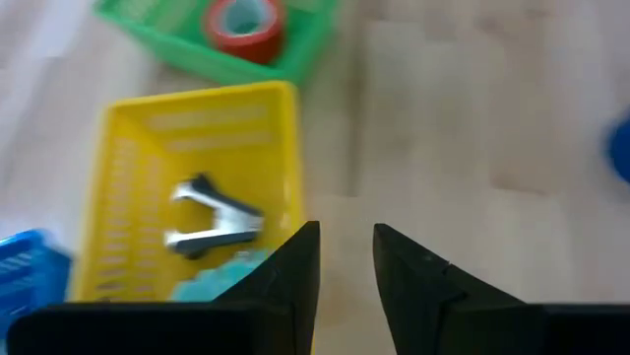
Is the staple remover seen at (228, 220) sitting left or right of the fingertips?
Left
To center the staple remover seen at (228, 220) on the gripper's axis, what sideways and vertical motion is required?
Left: 65 millimeters, down: 35 millimeters
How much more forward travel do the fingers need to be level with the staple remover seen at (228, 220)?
80 millimeters
